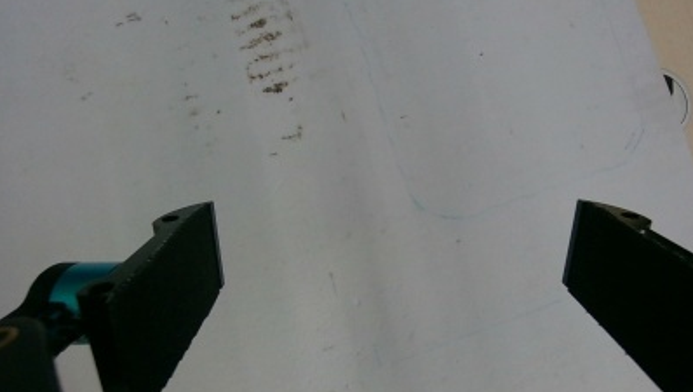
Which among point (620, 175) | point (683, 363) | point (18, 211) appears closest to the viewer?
point (683, 363)

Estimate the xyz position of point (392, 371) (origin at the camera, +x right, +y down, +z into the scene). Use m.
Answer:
(0.029, 0.110, 0.236)

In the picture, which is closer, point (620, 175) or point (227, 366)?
point (227, 366)

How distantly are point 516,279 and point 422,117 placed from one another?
123 mm

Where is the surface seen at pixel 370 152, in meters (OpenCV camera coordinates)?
(0.015, -0.028, 0.246)

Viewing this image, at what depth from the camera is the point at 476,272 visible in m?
0.244

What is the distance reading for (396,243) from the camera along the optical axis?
24.2 cm

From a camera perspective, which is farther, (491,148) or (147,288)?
(491,148)

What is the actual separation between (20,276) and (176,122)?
12.9 centimetres

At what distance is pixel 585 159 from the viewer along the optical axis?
256 millimetres

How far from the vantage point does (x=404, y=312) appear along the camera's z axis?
239 millimetres

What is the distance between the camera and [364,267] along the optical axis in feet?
0.787

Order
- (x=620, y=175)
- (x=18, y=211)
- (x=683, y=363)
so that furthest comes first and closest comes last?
(x=620, y=175) → (x=18, y=211) → (x=683, y=363)

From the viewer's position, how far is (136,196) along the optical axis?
0.235 metres

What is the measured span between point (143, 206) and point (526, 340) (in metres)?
0.257

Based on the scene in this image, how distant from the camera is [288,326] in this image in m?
0.234

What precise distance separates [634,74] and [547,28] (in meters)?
0.071

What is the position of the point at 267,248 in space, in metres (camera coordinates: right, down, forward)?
(-0.049, 0.033, 0.237)

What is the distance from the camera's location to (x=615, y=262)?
0.082m

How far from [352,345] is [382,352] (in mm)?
19

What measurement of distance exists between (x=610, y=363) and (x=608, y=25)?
23.3 cm

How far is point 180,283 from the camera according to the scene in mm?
79
